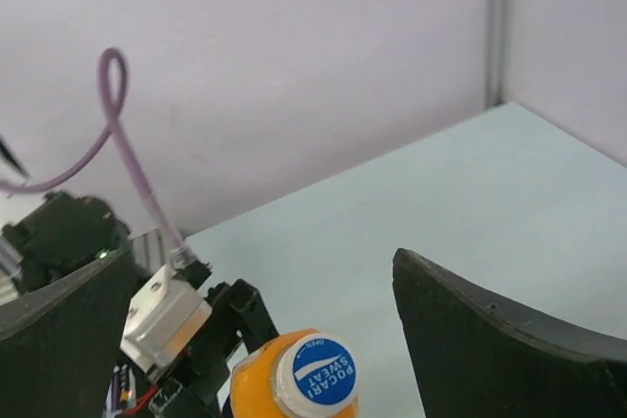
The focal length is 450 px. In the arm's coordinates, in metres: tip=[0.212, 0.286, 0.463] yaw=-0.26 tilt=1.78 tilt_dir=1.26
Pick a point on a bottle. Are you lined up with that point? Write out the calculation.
Bottle: at (294, 401)
Going straight down, the gripper lands at: (297, 352)
Gap right in the image: about -0.004 m
Gap up in the image: about -0.016 m
Image right, in the arm's axes = (cos(yaw), sin(yaw)) = (cos(-0.26), sin(-0.26)) = (0.966, -0.257)
Image up, in the arm's axes = (-sin(yaw), cos(yaw)) = (0.257, 0.966)
Move = gap right * image right + gap up * image up = -0.004 * (0.966, -0.257) + (-0.016) * (0.257, 0.966) = (-0.008, -0.014) m
Target = tip + move = (0.212, 0.286) + (-0.008, -0.014) = (0.204, 0.272) m
Length of the move = sqrt((-0.008)^2 + (-0.014)^2) = 0.016 m
Lined up (within 0.02 m)? 0.016 < 0.02, so yes
